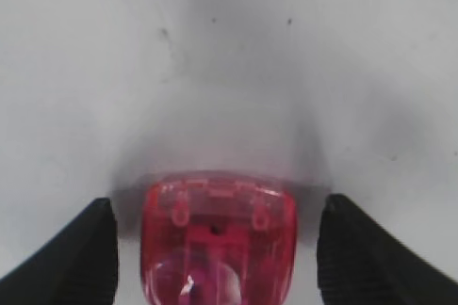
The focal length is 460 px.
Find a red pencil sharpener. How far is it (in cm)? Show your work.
Pixel: (220, 233)
Endpoints: (141, 254), (293, 262)
Span in the image = sqrt((293 - 141)**2 + (262 - 254)**2) = 152 px
Real span ~ 3.6 cm
Distance from the camera = focal length * real span / span in the image = 460 * 3.6 / 152 = 10.9 cm
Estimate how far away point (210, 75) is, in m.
0.109
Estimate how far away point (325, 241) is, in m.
0.112
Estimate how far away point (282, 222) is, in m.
0.110
